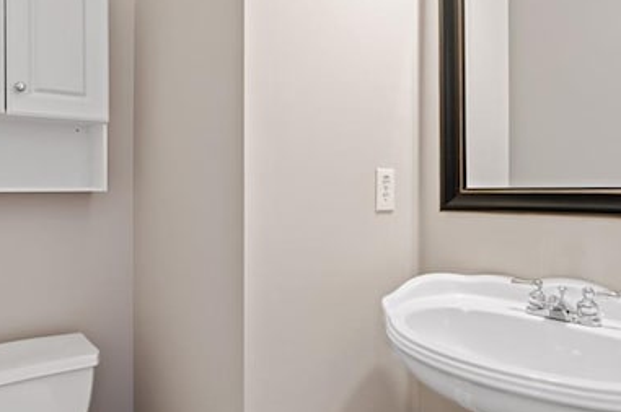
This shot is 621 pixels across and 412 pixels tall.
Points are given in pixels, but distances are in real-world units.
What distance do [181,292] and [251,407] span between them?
0.39m

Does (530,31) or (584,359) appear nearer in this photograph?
(584,359)

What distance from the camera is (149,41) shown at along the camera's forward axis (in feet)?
4.89

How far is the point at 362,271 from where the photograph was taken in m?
1.38

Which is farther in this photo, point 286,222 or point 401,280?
point 401,280

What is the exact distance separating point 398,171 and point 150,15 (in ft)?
3.04

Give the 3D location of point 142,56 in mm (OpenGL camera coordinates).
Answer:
(-566, 505, -1530)

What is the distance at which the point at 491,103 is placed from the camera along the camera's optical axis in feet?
4.57

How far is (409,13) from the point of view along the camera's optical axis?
1.47 meters

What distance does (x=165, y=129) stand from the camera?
4.63ft

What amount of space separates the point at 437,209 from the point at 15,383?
126 cm

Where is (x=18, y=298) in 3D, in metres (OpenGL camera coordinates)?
(-0.90, -0.29, -1.38)

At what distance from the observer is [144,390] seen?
159 centimetres

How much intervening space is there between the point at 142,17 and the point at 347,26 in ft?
2.35

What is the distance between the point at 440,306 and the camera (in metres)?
1.25

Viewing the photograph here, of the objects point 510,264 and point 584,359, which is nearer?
point 584,359

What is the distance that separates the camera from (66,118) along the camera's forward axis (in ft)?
4.23

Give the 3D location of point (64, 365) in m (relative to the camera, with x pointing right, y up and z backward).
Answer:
(-0.66, -0.43, -1.23)

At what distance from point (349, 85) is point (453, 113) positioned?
34 centimetres

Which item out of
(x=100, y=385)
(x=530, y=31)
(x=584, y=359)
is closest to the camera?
(x=584, y=359)

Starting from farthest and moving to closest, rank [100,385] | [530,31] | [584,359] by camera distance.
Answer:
1. [100,385]
2. [530,31]
3. [584,359]

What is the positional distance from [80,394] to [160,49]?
3.39 feet

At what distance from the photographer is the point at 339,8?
1266mm
